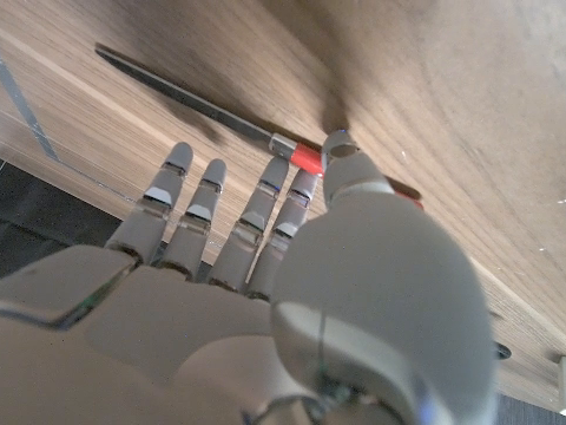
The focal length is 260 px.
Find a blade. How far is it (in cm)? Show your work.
Location: (252, 131)
Edge pixels: (96, 50), (269, 141)
Size in pixels = √((269 - 96)² + (141 - 50)²) = 195 px
Actual size ≈ 11.1 cm
Distance = focal length · actual size / size in pixels = 260 · 11.1 / 195 = 14.8 cm
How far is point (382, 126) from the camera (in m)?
0.124
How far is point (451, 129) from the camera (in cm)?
11.2
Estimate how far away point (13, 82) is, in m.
0.229
